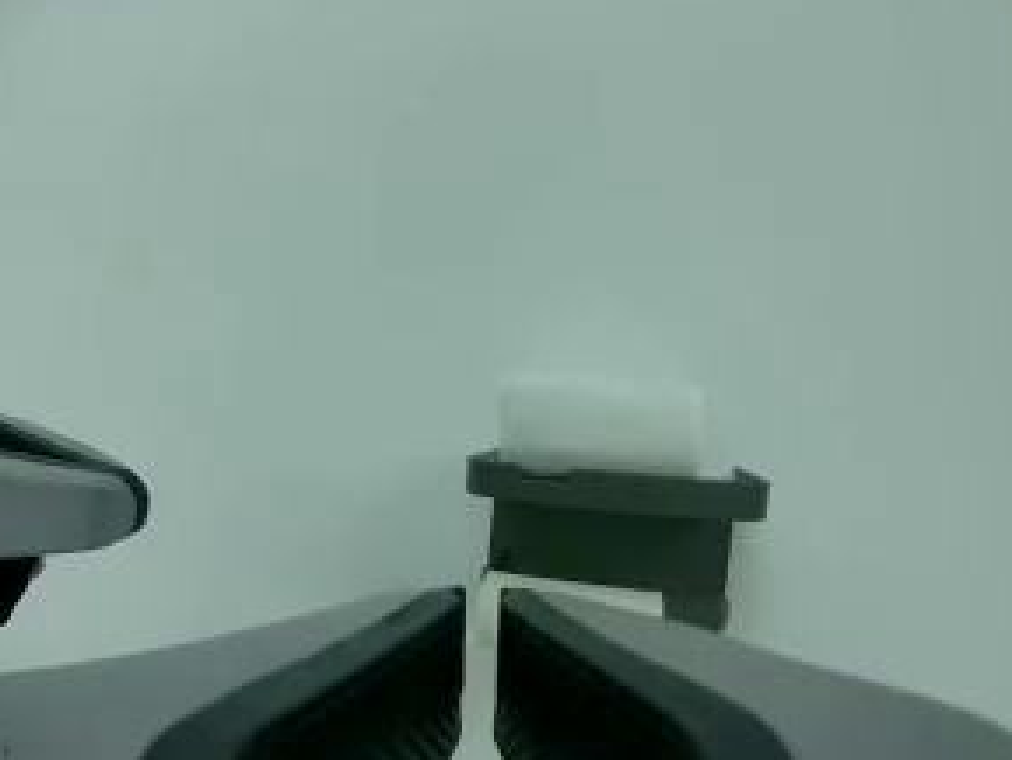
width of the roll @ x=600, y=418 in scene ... 2 in
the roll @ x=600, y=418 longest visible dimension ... 4 in
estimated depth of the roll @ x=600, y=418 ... 10 in
